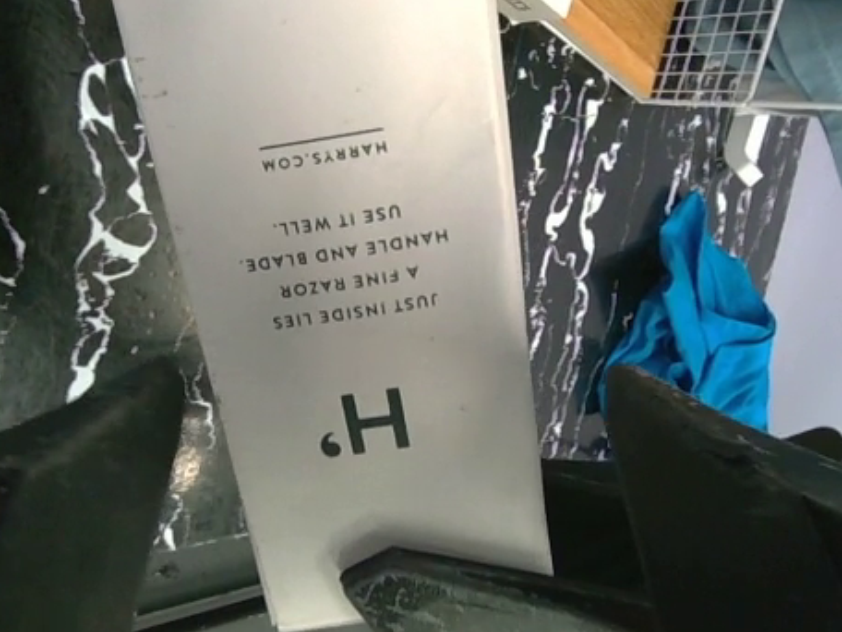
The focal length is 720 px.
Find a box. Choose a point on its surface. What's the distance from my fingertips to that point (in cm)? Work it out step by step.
Where the fingertips would meet: pixel (397, 377), depth ≈ 14.9 cm
Box: pixel (327, 128), depth ≈ 10.5 cm
Forward = object depth - fingertip depth = 10.5 - 14.9 = -4.4 cm
Right of the fingertips ≈ -1.0 cm
Down from the fingertips ≈ -4.2 cm
Straight-line distance = sqrt(forward^2 + right^2 + down^2) = sqrt((-4.4)^2 + (-1.0)^2 + (-4.2)^2) = 6.2 cm
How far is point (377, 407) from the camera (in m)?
0.121
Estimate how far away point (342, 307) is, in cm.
11.5
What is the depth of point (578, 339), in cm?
52.2
